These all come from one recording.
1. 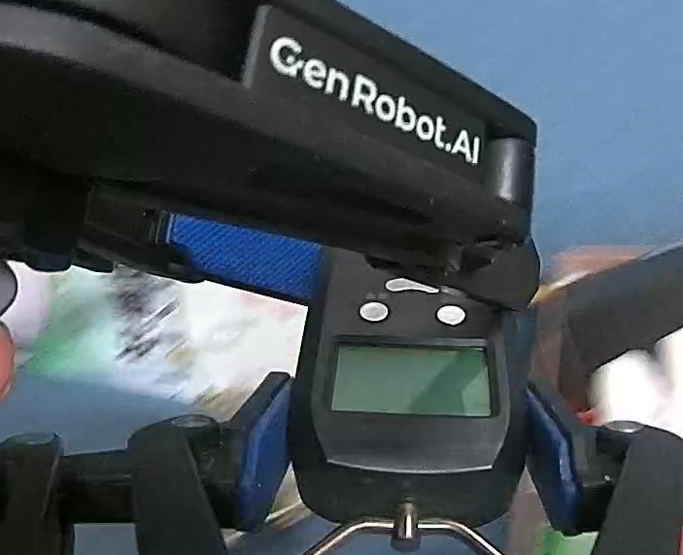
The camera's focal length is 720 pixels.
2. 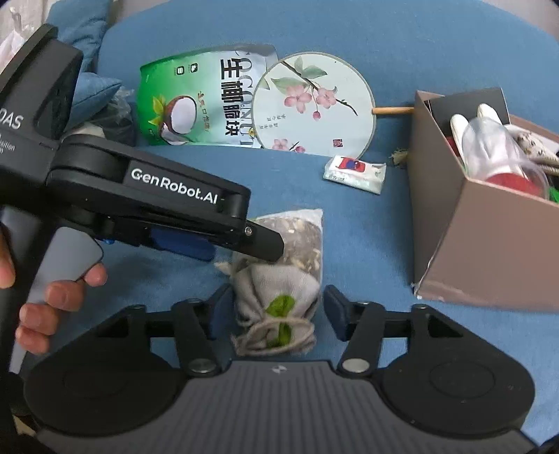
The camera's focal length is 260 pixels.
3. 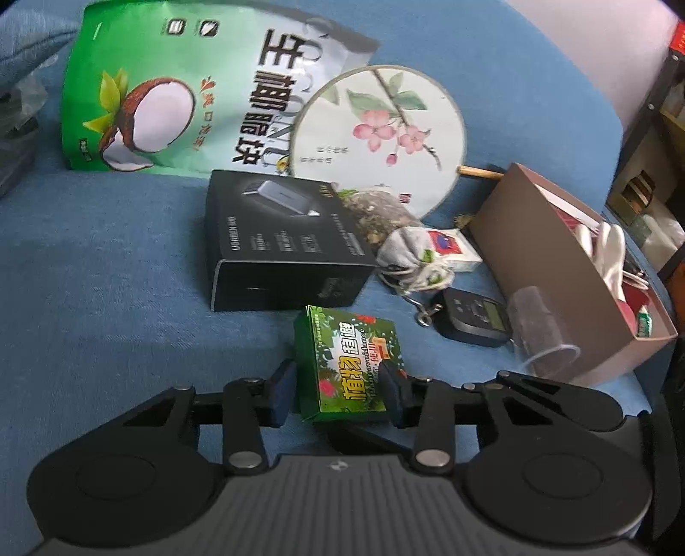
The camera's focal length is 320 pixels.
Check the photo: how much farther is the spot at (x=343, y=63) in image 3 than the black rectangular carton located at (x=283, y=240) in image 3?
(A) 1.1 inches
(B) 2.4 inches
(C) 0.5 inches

B

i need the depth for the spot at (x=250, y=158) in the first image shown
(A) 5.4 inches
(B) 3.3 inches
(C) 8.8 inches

B

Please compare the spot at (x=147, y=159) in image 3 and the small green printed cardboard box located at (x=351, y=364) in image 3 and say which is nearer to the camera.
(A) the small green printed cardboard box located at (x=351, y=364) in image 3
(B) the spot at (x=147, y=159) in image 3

A

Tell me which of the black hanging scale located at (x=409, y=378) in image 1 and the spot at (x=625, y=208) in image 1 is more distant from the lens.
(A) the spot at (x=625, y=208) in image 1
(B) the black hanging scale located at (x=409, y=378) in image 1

A

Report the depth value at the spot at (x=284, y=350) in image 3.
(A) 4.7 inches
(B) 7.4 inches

B

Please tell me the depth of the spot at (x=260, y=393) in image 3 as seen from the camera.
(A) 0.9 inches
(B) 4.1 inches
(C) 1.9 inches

B

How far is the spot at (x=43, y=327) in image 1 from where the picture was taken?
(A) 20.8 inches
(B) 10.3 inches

A

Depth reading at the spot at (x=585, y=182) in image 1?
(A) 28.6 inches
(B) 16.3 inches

B

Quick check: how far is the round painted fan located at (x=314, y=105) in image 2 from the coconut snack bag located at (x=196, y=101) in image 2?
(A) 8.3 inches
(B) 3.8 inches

A

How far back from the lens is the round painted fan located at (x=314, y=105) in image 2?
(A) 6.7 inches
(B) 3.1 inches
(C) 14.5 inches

C

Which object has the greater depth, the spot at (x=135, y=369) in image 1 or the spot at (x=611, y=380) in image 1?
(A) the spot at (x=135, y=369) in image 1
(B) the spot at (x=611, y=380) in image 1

A

